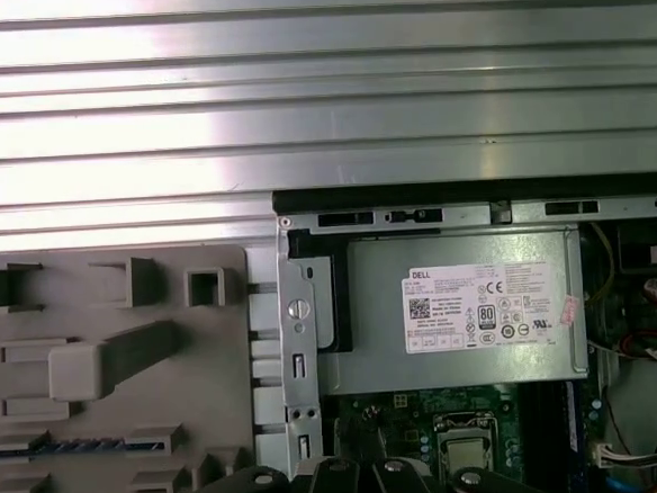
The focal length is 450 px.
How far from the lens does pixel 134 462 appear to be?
36.0cm

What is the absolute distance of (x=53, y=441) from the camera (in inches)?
14.12

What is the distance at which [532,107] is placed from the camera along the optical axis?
1.295 ft

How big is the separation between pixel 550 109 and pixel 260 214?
27.3 cm

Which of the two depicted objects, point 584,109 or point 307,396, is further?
point 584,109

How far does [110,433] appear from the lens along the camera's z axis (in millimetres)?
361

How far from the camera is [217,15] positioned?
1.289 ft

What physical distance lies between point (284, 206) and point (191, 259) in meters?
0.19

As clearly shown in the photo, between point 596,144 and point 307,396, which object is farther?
point 596,144

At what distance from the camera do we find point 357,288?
222mm

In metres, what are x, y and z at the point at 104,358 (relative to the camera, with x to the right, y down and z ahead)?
(-0.120, 0.060, 0.235)

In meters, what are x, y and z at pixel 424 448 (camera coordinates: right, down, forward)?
(0.077, 0.162, 0.349)

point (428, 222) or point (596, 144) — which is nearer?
point (428, 222)

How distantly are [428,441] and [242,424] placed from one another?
0.15 m

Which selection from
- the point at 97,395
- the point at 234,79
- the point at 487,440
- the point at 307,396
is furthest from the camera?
the point at 234,79

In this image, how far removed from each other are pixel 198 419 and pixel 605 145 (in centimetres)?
42.6

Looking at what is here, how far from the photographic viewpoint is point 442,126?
39.1 cm

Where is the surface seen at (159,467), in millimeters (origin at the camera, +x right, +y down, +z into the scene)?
(-140, 183, 360)

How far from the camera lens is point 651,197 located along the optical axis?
21.9cm

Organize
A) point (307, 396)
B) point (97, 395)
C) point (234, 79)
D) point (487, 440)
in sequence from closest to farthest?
1. point (307, 396)
2. point (97, 395)
3. point (487, 440)
4. point (234, 79)

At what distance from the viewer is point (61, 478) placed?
0.36 meters

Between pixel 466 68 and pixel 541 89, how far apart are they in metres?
0.07

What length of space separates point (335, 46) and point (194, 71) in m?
0.12
